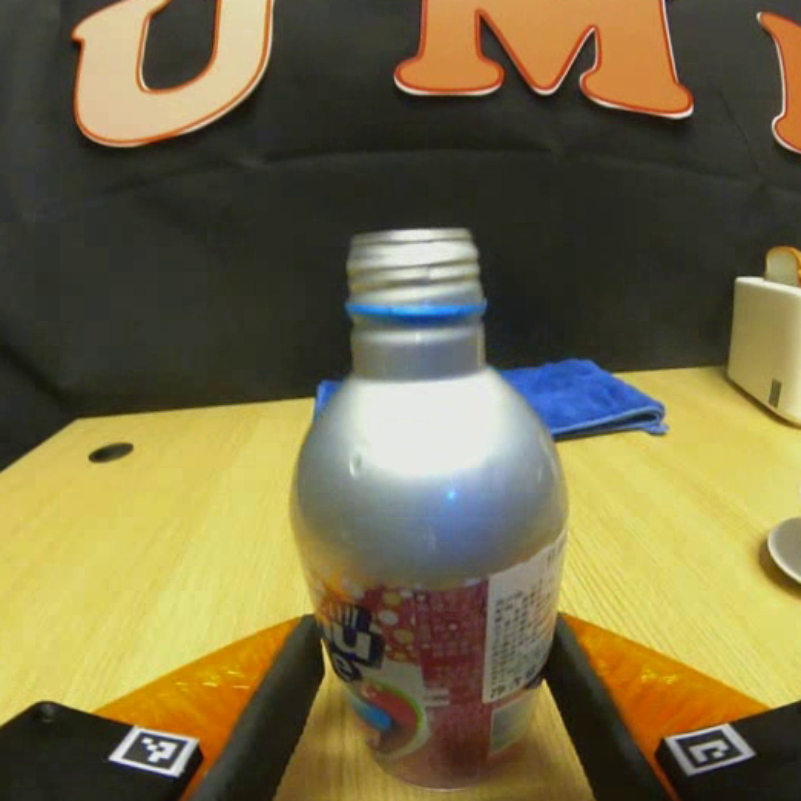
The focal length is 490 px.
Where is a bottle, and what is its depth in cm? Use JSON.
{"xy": [431, 473], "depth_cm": 9.1}
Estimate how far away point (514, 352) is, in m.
0.655
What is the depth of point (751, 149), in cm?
56.5
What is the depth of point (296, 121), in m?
0.474
